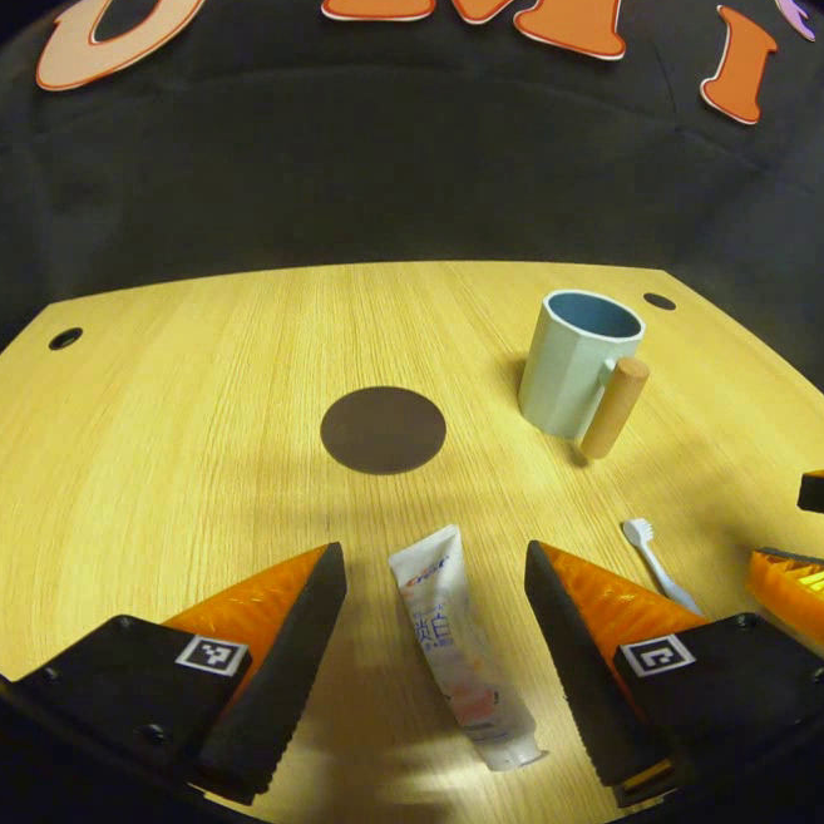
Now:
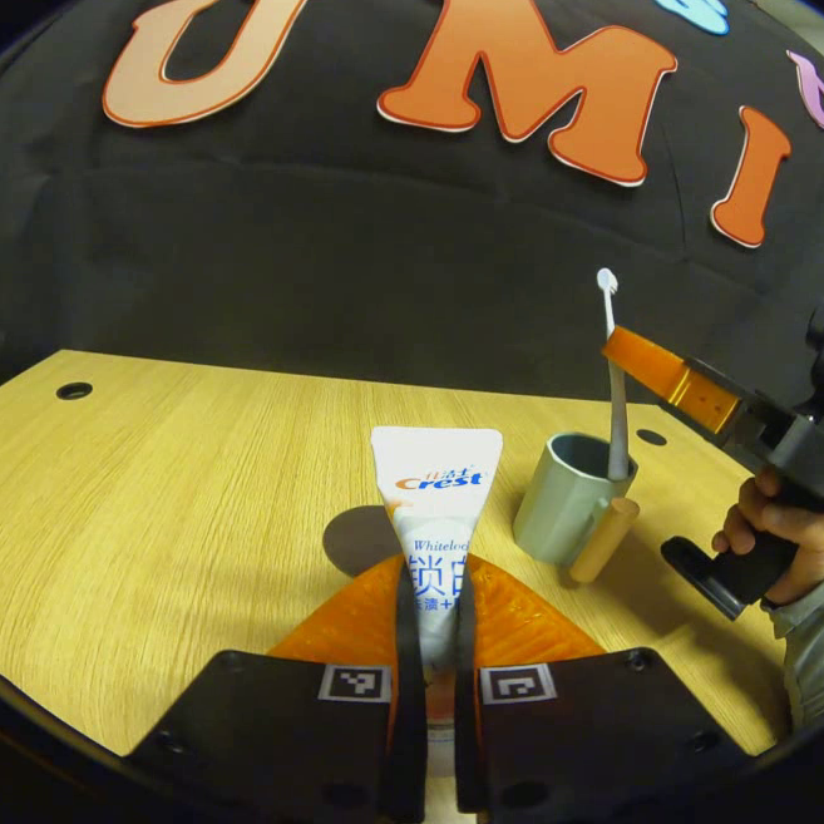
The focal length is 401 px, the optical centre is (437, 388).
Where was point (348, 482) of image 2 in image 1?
[343, 366]
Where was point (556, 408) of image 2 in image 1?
[556, 272]
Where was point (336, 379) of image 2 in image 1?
[316, 263]
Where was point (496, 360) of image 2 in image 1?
[489, 223]
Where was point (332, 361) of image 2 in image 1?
[308, 244]
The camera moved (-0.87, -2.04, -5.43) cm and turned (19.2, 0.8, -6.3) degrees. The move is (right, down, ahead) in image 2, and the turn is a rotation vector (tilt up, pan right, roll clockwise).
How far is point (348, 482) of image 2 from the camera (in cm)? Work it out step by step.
Match in image 1: (343, 366)
Lens distortion: too large to triangulate
Depth: about 40.1 cm
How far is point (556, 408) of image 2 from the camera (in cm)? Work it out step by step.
Match in image 1: (556, 272)
Lens distortion: too large to triangulate
Depth: about 70.2 cm
